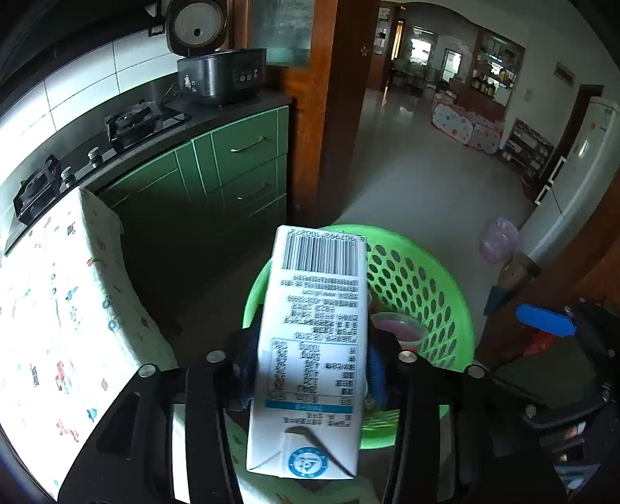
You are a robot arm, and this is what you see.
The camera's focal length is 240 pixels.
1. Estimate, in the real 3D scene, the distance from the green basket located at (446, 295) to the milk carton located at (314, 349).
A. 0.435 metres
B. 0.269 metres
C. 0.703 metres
B
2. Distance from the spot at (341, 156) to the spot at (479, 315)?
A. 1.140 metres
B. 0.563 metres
A
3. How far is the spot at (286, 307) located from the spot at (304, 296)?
0.008 metres
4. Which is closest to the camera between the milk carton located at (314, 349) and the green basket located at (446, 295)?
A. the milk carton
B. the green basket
A
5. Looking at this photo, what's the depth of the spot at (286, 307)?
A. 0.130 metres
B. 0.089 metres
B
